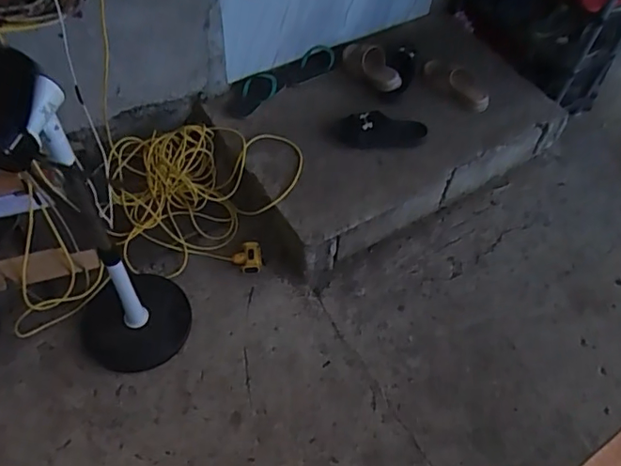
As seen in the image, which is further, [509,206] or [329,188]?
[509,206]

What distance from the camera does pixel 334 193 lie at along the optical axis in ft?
5.028

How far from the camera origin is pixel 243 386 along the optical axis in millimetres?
1400

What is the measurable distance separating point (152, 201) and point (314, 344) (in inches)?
25.95

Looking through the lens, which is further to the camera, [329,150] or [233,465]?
[329,150]

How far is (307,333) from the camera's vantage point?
1500 mm

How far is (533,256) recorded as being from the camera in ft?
5.422

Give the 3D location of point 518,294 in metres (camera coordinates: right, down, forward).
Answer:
(0.608, 0.180, 1.590)

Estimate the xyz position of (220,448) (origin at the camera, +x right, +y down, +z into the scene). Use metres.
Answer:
(-0.217, 0.520, 1.325)

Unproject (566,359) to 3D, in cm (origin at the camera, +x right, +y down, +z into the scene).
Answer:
(70.8, 35.0, 150.3)

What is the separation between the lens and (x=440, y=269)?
1.630 m

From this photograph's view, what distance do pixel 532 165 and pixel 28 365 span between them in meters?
1.606

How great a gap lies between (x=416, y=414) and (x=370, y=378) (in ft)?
0.481

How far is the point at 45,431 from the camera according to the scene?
52.82 inches

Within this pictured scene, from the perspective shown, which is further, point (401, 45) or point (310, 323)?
point (401, 45)

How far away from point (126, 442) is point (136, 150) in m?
0.868

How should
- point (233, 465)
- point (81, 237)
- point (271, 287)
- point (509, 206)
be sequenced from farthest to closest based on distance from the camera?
point (509, 206) → point (271, 287) → point (81, 237) → point (233, 465)

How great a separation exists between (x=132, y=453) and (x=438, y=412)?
0.755 meters

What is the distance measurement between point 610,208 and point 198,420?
4.692 feet

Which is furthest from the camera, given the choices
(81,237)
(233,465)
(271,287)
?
(271,287)

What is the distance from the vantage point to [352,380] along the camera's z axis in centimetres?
143.3

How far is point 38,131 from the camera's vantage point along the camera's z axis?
0.848 metres

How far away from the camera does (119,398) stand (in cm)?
138.2
